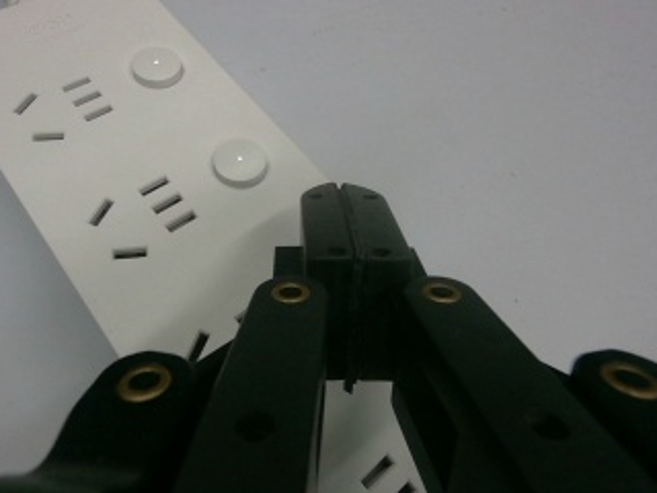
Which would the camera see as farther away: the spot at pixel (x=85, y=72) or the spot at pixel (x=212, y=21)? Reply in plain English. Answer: Of the spot at pixel (x=85, y=72) and the spot at pixel (x=212, y=21), the one with the larger depth is the spot at pixel (x=212, y=21).
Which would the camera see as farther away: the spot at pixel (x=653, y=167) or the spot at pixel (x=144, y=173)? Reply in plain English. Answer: Of the spot at pixel (x=653, y=167) and the spot at pixel (x=144, y=173), the one with the larger depth is the spot at pixel (x=653, y=167).
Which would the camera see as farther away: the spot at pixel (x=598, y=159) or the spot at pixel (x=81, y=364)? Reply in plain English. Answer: Of the spot at pixel (x=598, y=159) and the spot at pixel (x=81, y=364), the one with the larger depth is the spot at pixel (x=598, y=159).
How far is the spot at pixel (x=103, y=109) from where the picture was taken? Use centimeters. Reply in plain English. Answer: Relative to the camera, the spot at pixel (x=103, y=109) sits at a depth of 12.1 centimetres.
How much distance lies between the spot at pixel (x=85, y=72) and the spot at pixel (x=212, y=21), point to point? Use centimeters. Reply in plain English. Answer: In the real scene, the spot at pixel (x=85, y=72) and the spot at pixel (x=212, y=21) are separated by 8.4 centimetres, point to point.
